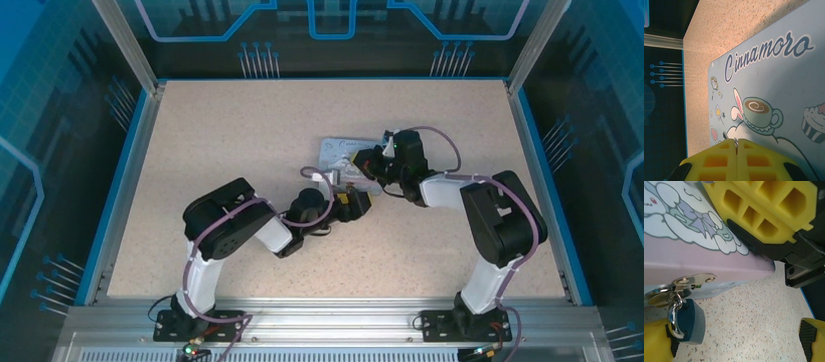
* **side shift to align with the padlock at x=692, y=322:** left 27 millimeters
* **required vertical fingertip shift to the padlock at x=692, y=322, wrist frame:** up 8 millimeters
